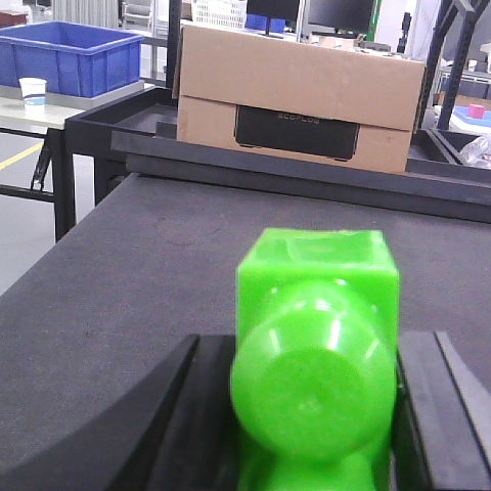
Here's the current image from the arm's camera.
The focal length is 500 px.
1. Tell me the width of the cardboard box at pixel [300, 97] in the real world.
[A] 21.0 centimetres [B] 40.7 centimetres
A
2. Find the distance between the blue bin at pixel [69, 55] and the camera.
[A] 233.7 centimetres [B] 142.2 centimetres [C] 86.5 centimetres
B
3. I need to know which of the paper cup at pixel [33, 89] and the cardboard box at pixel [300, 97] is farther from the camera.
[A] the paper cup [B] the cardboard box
A
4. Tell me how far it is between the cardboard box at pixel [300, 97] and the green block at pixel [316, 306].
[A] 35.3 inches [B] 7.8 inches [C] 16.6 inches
A
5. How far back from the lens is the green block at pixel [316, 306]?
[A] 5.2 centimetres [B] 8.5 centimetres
B
